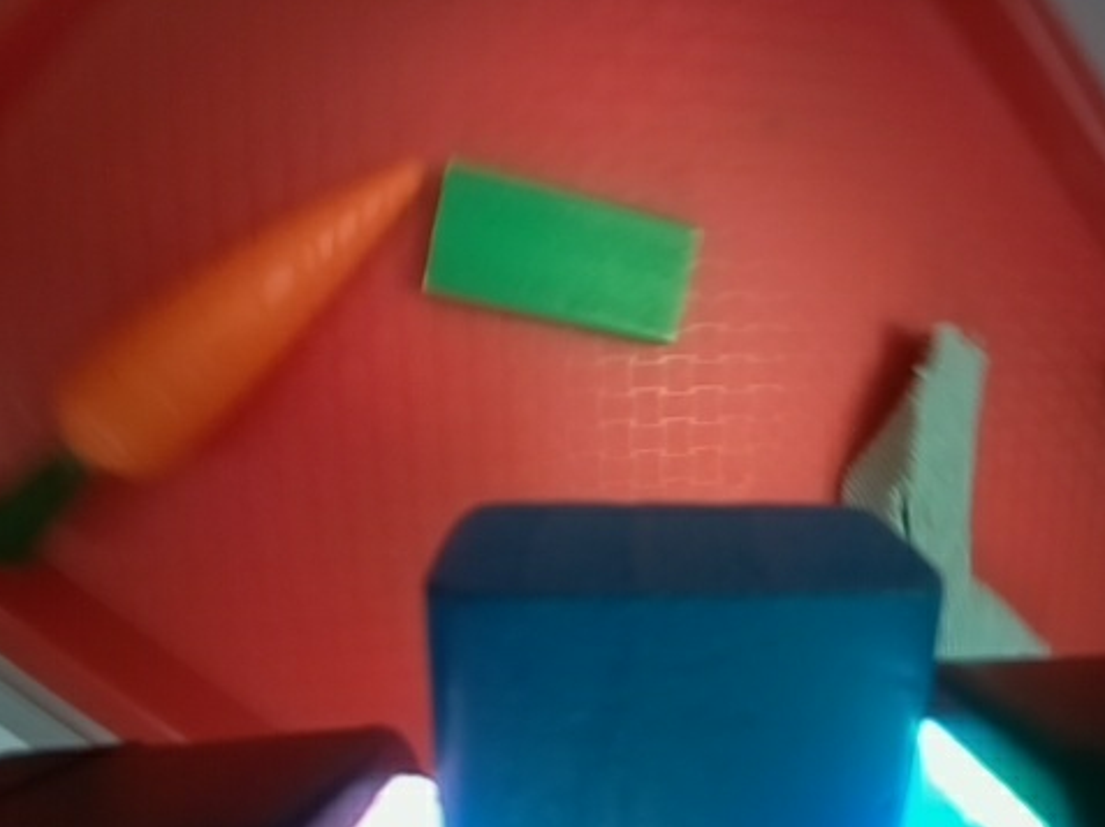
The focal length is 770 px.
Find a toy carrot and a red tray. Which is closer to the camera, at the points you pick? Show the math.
Toy carrot: at (172, 374), depth ≈ 15.0 cm
Red tray: at (846, 89), depth ≈ 18.3 cm
Depths: 15.0 < 18.3
Answer: toy carrot
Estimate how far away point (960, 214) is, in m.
0.20
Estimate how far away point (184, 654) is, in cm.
17.8
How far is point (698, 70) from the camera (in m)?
0.17
